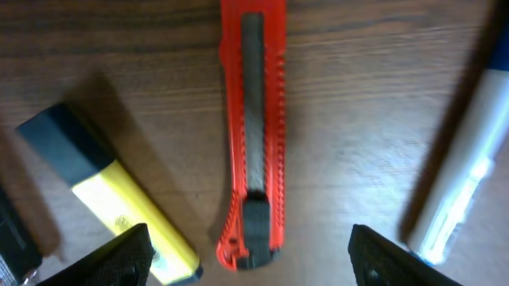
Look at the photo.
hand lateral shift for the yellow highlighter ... 2.5 inches to the left.
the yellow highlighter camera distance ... 4.8 inches.
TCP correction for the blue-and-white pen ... 3.7 inches to the right and 0.4 inches up.
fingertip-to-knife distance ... 1.7 inches.
